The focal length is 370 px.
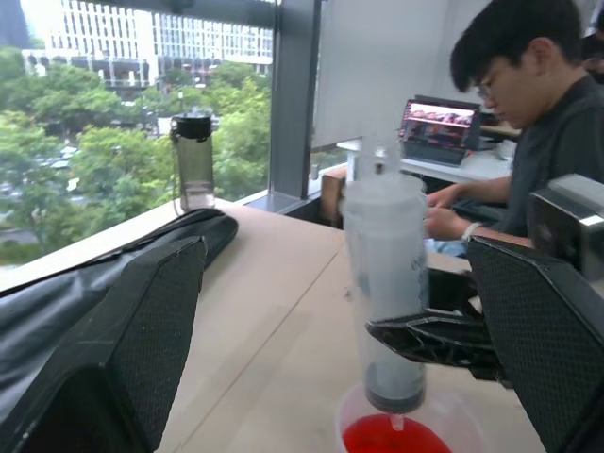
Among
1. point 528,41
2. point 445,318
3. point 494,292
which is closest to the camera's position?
point 494,292

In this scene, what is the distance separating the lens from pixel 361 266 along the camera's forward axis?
221 mm

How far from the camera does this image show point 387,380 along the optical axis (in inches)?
9.23

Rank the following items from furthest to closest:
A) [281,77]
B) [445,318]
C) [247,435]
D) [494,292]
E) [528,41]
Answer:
[281,77] → [528,41] → [247,435] → [445,318] → [494,292]

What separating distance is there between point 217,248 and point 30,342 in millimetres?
252

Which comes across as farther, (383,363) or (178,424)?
(178,424)

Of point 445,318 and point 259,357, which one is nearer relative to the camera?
point 445,318

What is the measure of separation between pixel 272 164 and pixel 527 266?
1.279 m

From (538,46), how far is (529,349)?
0.813 m

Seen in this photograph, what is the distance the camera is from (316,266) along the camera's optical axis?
54.8 cm

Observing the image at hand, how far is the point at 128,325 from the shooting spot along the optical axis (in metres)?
0.062

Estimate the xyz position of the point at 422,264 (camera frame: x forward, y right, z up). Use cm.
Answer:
(21.8, 6.8, -1.9)

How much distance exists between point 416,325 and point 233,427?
0.671 feet

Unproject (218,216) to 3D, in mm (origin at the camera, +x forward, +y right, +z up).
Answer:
(605, -137, 25)

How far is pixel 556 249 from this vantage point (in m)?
0.184

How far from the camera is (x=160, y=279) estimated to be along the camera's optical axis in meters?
0.074

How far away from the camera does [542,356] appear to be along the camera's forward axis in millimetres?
72

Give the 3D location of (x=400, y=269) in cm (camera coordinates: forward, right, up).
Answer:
(21.2, 5.4, -2.1)

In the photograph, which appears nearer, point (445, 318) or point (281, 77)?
point (445, 318)

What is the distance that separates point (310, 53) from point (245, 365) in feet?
3.716

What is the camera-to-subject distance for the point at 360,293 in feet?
0.753

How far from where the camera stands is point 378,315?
0.726 feet

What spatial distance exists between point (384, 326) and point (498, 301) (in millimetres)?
123
